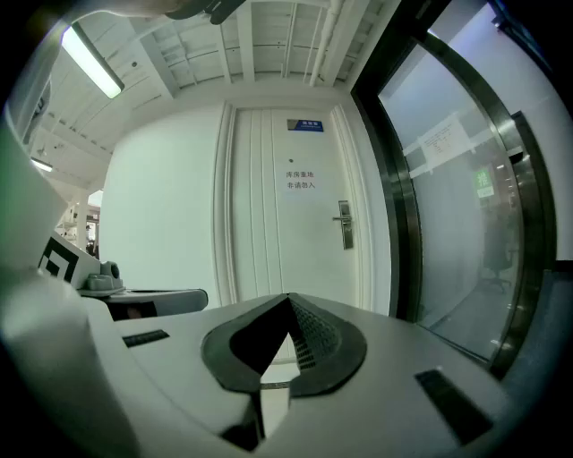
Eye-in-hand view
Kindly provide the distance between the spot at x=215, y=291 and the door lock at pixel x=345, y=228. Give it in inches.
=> 36.3
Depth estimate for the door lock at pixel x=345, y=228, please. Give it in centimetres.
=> 87.2
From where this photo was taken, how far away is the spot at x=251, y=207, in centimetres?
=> 83.1
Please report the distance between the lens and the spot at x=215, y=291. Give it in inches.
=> 28.4
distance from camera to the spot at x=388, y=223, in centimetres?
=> 88.1
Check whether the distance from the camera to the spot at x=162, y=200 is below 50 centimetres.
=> no
